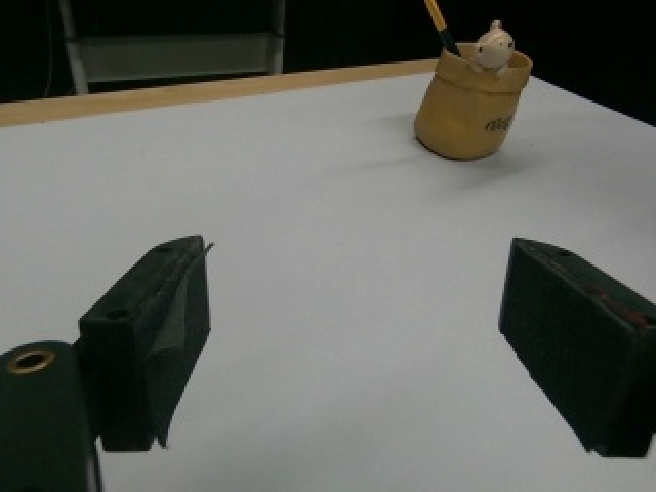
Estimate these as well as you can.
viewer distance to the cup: 359 millimeters
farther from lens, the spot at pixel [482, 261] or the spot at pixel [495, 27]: the spot at pixel [495, 27]
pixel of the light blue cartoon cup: light blue cartoon cup not visible
